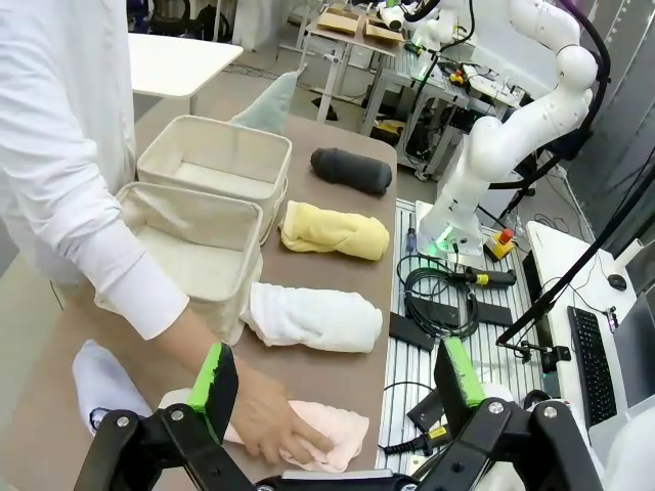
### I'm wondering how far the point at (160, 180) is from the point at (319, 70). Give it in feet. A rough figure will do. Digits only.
11

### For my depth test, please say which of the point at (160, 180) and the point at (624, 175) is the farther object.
point at (624, 175)

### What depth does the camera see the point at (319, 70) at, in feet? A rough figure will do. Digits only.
12

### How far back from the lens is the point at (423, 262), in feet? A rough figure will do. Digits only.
3

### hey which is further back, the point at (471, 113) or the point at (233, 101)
point at (233, 101)

